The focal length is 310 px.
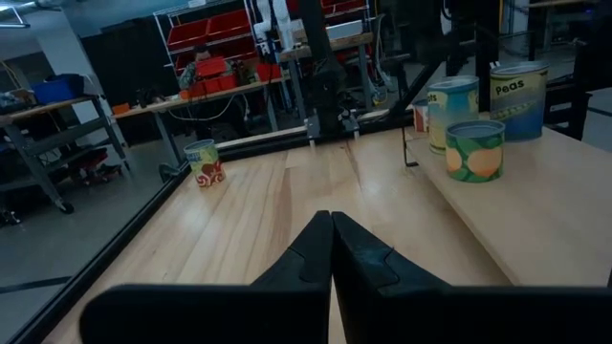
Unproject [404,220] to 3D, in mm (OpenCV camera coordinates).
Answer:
(122, 57, 394)

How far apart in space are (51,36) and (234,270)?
16.631 ft

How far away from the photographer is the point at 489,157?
0.35 meters

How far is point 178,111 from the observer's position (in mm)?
3185

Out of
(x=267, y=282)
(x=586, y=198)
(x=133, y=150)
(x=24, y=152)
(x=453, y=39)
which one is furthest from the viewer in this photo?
(x=133, y=150)

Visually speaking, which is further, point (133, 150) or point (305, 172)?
point (133, 150)

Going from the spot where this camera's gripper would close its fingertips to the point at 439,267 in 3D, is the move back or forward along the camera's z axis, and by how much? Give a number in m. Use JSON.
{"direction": "forward", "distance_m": 0.195}

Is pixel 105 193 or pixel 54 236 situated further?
pixel 105 193

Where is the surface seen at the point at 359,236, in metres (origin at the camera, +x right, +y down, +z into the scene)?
(0.014, 0.016, 0.083)

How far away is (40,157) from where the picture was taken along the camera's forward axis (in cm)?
314.2

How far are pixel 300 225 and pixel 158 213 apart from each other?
0.31m

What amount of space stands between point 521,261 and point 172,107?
294.5 centimetres

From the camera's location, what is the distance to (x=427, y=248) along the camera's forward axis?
33.2 centimetres

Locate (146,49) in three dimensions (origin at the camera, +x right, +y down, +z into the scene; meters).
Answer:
(-2.004, -1.567, 3.803)

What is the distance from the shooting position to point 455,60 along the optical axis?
0.57 meters

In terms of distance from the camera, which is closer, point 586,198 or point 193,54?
point 586,198

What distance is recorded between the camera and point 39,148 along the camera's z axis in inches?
111.24

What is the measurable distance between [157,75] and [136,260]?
405.9 centimetres

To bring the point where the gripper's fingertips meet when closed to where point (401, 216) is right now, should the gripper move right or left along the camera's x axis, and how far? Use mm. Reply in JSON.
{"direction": "right", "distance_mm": 111}

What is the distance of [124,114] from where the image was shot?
9.382 ft

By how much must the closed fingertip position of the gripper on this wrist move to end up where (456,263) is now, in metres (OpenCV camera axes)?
(0.137, 0.068, 0.195)

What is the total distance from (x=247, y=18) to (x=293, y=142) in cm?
326.8

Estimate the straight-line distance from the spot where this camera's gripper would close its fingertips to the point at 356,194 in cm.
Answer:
38.2

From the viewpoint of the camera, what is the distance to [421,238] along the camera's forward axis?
0.35 meters

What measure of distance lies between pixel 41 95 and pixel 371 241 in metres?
4.05

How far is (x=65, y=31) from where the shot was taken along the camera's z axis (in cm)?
385.0

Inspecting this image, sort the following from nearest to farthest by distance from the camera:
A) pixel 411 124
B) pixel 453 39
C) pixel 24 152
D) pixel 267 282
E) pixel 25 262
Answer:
1. pixel 267 282
2. pixel 453 39
3. pixel 411 124
4. pixel 25 262
5. pixel 24 152
